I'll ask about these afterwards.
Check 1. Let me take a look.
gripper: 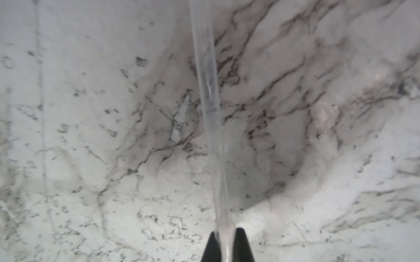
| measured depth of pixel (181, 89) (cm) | 9 |
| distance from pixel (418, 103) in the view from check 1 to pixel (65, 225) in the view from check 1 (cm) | 20 |
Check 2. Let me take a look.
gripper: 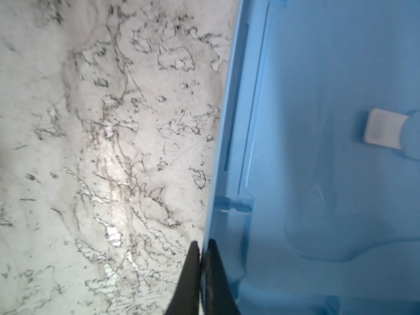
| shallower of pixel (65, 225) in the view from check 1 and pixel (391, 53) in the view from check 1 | pixel (391, 53) in the view from check 1 |
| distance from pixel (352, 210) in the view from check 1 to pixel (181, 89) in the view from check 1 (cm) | 9 |
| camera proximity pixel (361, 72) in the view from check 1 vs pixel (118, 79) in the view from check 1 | pixel (361, 72) in the view from check 1 |
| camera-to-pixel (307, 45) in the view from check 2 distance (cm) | 11 |
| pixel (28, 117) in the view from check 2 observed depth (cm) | 11 |
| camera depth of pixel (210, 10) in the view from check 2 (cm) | 11 |
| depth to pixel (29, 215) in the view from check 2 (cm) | 12 |
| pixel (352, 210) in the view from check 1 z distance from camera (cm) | 9 |
